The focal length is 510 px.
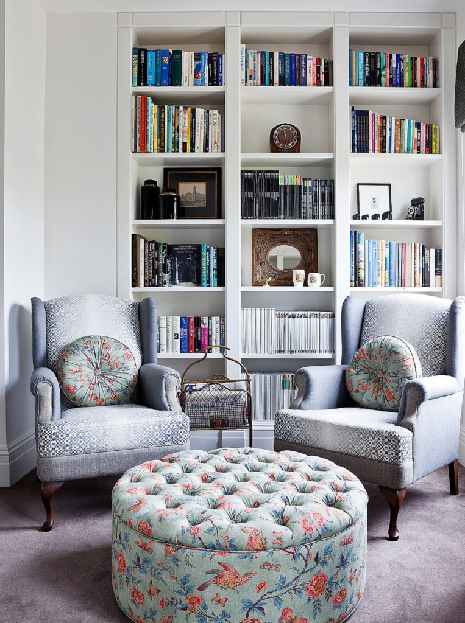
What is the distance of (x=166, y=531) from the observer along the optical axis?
138 cm

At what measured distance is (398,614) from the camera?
5.11 ft

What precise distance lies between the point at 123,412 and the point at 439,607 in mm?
1459

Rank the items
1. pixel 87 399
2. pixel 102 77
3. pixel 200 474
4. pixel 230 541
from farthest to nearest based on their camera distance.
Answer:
pixel 102 77 → pixel 87 399 → pixel 200 474 → pixel 230 541

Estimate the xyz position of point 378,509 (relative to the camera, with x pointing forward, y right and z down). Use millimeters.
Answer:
(2383, 679, 921)

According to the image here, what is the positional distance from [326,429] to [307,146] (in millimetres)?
2067

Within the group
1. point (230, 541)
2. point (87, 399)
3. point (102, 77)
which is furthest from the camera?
point (102, 77)

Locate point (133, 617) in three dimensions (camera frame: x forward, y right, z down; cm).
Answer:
(149, -29, 89)

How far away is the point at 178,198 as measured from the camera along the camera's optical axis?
3311 millimetres

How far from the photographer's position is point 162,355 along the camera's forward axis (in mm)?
3232

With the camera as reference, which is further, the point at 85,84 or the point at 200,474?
the point at 85,84

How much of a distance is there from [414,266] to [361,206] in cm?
54

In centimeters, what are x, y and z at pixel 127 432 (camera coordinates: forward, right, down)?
(225, -46, 53)

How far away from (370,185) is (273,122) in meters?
0.78

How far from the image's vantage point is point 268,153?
3.33m

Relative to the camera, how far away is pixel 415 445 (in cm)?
211

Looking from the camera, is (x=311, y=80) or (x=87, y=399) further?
(x=311, y=80)

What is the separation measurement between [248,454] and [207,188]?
1.97 metres

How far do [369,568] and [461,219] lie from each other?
223 cm

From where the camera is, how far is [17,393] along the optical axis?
2.87 m

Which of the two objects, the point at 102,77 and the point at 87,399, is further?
the point at 102,77

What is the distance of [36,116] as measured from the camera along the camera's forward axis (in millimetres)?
3102

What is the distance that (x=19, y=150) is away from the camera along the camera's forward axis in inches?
113
